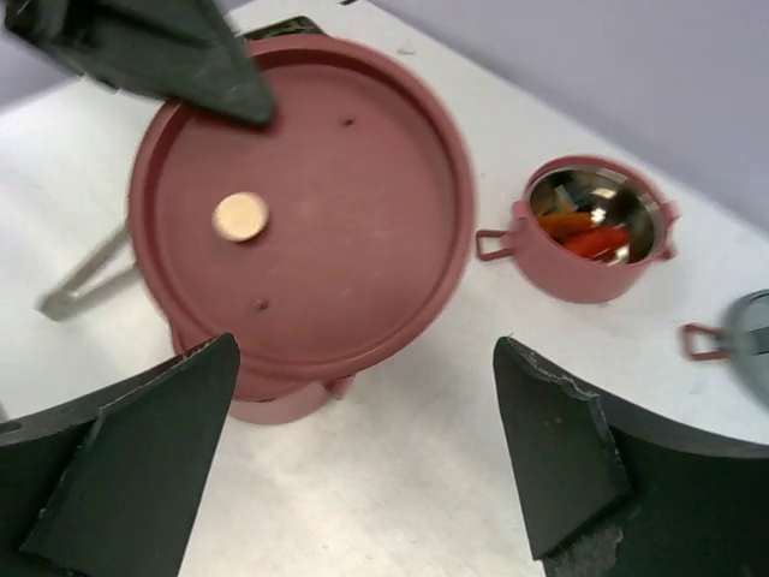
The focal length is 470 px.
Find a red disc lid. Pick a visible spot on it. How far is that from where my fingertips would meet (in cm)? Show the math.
Where the fingertips would meet: pixel (364, 348), depth ≈ 14.9 cm
Red disc lid: pixel (358, 168), depth ≈ 20.1 cm
Ahead = object depth − fingertip depth = 20.1 − 14.9 = 5.2 cm
Right of the fingertips ≈ -0.5 cm
Down from the fingertips ≈ -7.1 cm
Total distance = √(ahead² + right² + down²) = √(5.2² + (-0.5)² + (-7.1)²) = 8.8 cm
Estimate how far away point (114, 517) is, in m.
0.082
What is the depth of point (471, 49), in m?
0.693
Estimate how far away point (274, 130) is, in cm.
19.9
